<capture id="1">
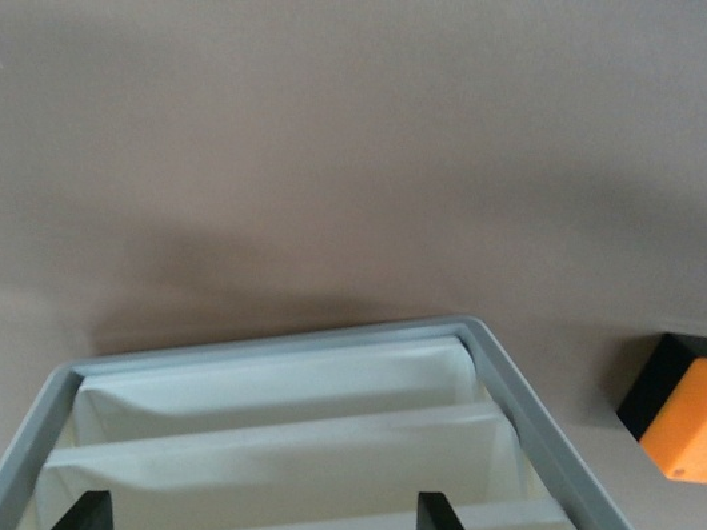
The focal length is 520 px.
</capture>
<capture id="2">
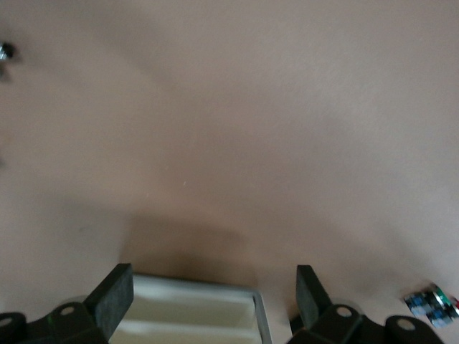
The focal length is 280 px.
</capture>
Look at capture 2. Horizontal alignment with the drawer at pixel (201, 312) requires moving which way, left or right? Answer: Pretty sure it's left.
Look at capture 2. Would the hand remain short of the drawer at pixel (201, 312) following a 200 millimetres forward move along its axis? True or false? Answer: True.
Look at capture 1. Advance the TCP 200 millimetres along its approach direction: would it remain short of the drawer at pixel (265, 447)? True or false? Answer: False.
